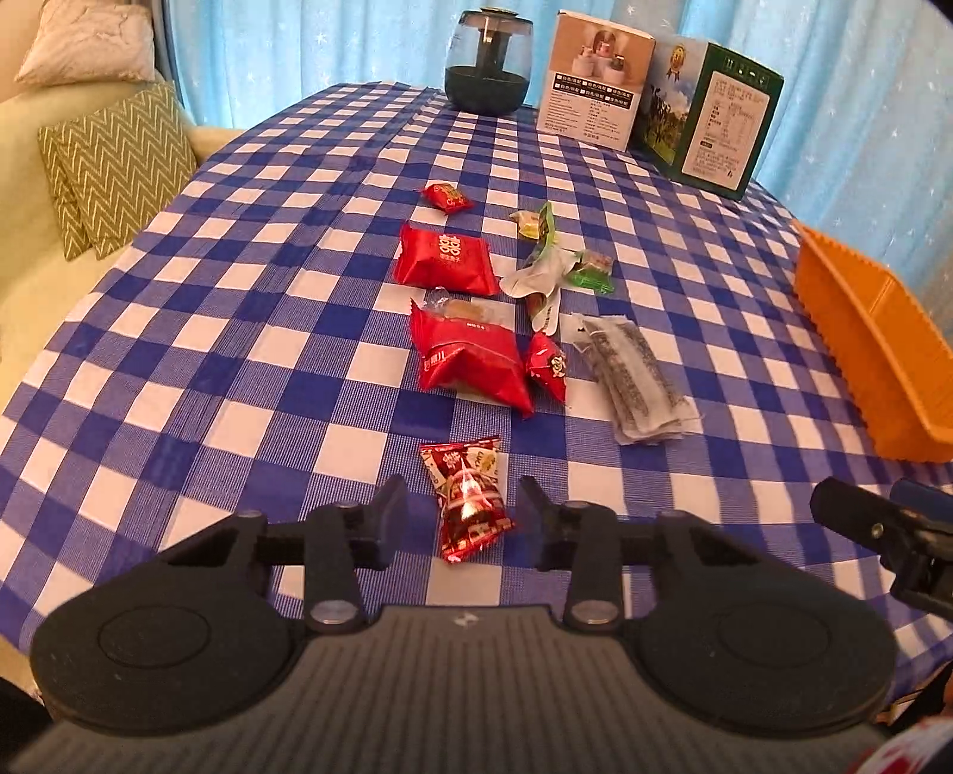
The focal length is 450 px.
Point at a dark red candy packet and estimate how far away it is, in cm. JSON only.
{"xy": [471, 497], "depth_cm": 16.8}
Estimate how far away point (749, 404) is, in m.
0.247
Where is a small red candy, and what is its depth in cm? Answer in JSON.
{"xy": [447, 197], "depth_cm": 33.4}
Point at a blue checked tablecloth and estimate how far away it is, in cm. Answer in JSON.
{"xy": [179, 369], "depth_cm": 20.7}
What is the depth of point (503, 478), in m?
0.195
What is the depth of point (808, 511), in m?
0.195
